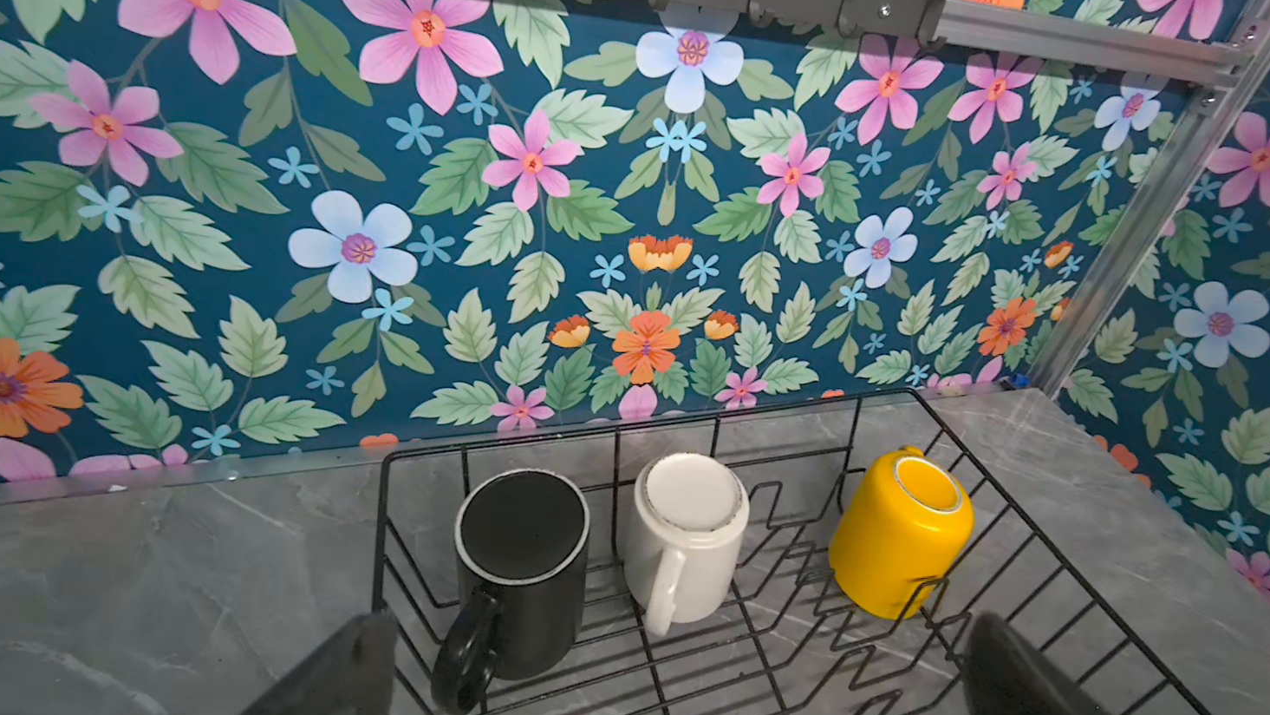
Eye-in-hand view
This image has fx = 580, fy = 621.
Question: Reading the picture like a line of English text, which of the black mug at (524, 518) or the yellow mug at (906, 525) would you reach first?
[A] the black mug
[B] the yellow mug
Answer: [A] the black mug

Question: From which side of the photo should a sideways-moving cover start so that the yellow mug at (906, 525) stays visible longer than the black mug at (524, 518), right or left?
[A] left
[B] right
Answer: [A] left

